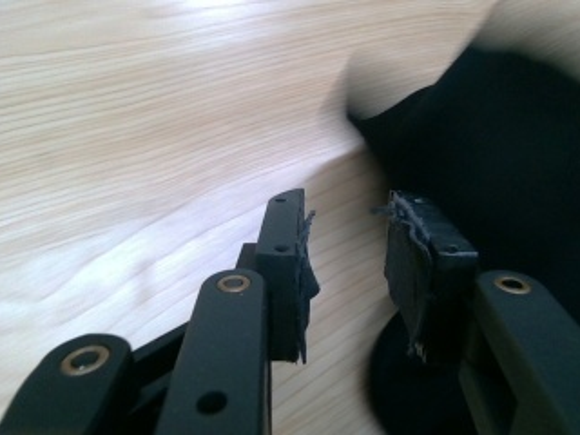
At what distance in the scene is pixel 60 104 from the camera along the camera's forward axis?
16.1 centimetres

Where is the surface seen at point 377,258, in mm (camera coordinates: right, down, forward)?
(35, 16, 157)

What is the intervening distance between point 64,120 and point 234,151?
6.7cm

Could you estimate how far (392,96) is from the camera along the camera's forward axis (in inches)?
7.22

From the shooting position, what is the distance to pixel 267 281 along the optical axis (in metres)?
0.076

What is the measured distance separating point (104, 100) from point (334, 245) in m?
0.111

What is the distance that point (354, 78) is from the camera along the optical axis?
184 millimetres

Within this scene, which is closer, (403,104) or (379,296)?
(379,296)

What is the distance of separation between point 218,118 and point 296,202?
0.090 m

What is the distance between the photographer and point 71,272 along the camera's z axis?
140 mm

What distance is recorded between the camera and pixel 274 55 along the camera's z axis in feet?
0.599

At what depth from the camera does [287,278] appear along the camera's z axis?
75 mm

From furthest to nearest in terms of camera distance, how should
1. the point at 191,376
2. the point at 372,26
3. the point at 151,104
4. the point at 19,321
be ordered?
1. the point at 372,26
2. the point at 151,104
3. the point at 19,321
4. the point at 191,376

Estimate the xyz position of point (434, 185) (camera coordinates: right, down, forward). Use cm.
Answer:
(5.9, -1.3, 15.8)

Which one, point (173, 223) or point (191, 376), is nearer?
point (191, 376)

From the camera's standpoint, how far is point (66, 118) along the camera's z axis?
0.159m

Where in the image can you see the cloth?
(550, 182)

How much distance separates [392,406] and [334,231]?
0.220 feet
